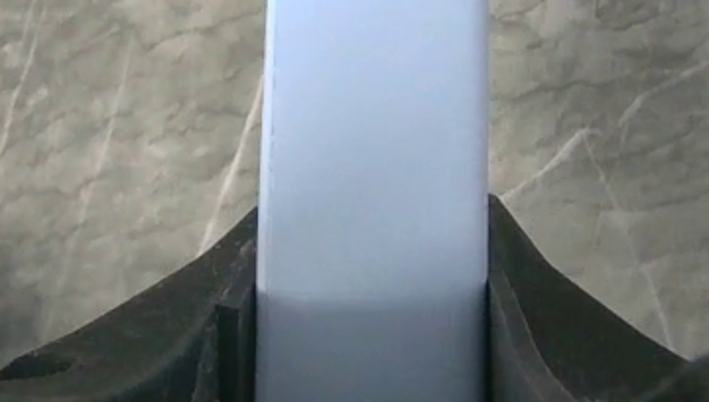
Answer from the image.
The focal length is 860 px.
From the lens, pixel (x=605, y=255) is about twenty centimetres away.
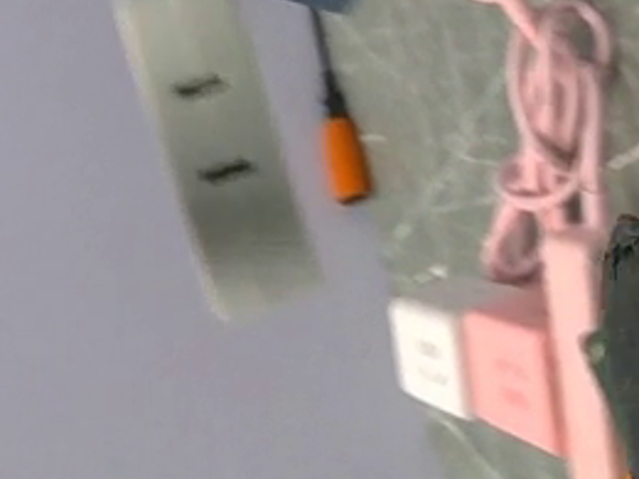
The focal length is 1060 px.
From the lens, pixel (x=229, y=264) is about fifteen centimetres away.
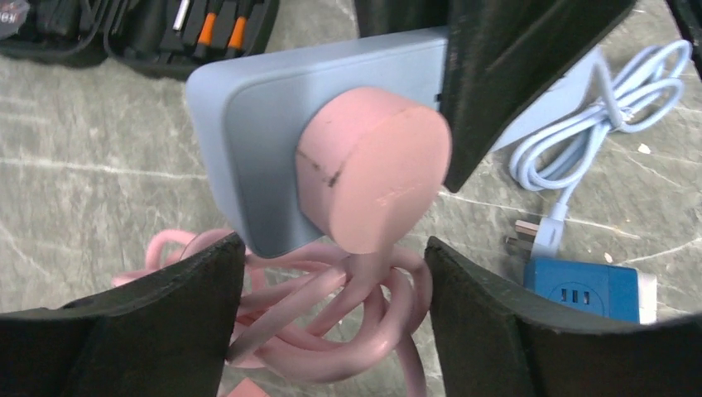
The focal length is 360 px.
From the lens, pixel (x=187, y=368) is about nine centimetres away.
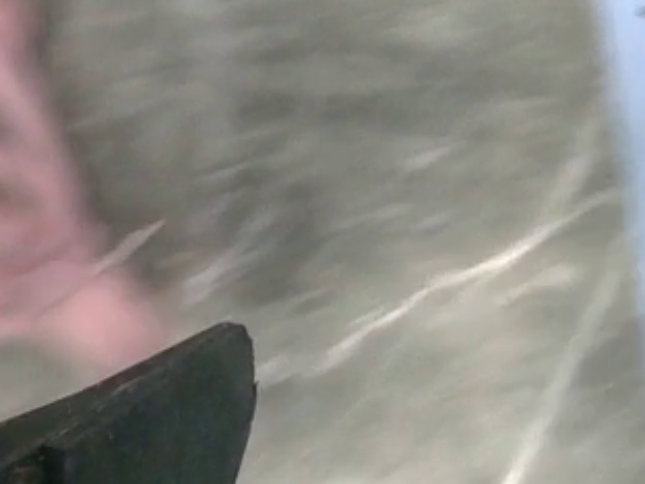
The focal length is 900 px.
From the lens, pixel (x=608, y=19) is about twenty centimetres away.
